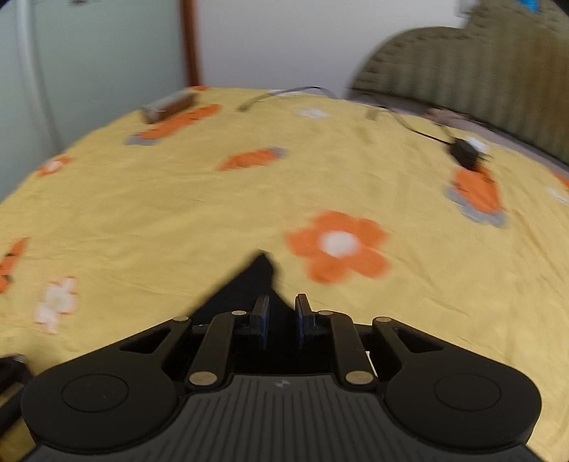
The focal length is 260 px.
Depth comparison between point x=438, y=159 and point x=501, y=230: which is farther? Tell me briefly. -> Point x=438, y=159.
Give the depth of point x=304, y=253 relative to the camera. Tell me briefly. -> Somewhere near 0.240 m.
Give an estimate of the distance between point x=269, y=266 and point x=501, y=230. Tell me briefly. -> Around 0.298 m, point to point.
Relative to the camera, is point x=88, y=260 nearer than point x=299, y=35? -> Yes.
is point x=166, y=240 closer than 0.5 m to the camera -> Yes.
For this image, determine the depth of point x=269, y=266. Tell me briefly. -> About 0.228 m from the camera.
